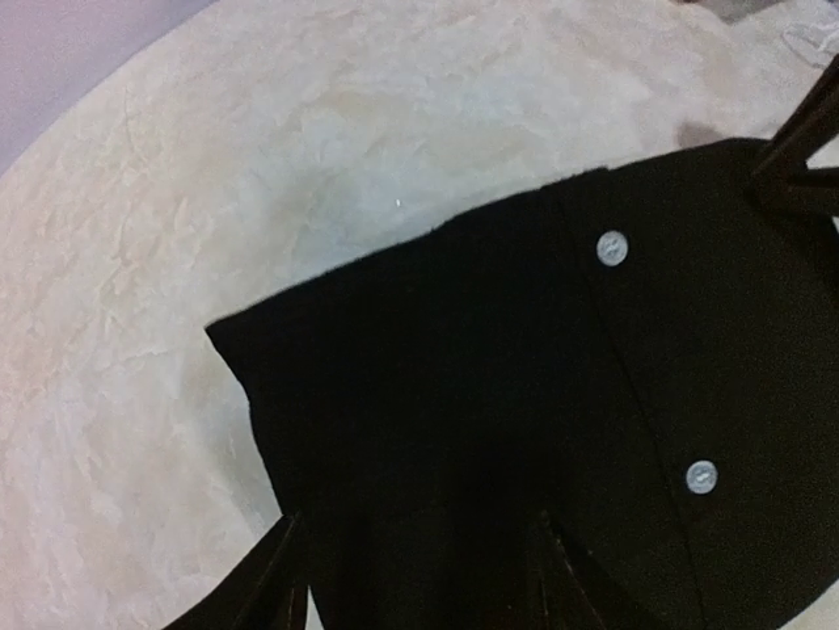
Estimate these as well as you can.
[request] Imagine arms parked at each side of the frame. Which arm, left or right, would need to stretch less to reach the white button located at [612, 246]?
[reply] right
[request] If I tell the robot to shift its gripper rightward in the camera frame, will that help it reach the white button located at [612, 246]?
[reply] yes
